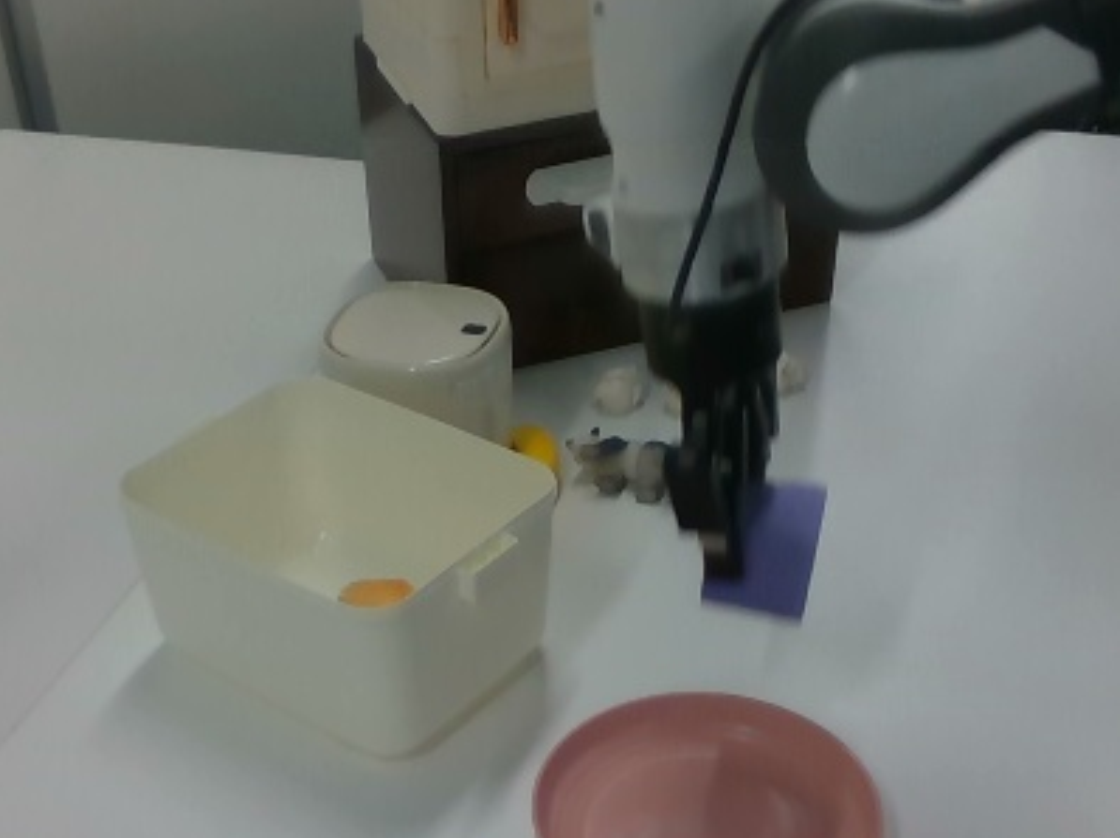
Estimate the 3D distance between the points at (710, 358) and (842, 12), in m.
0.207
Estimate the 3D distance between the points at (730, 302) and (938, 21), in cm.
20.3
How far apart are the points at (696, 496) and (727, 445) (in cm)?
3.8
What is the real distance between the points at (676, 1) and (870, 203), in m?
0.139
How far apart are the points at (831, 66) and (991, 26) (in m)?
0.067
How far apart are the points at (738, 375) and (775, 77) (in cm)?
19.4
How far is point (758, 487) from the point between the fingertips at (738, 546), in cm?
3.7
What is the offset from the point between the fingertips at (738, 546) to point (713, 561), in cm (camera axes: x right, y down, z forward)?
-2.1, 0.8, -3.5
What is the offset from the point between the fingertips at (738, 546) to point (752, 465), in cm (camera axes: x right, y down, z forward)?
0.8, -4.8, -0.2
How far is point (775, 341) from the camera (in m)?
0.915
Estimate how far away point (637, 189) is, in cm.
86.3
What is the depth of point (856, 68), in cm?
72.8
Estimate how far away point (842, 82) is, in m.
0.729
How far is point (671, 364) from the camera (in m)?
0.916
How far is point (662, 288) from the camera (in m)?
0.885
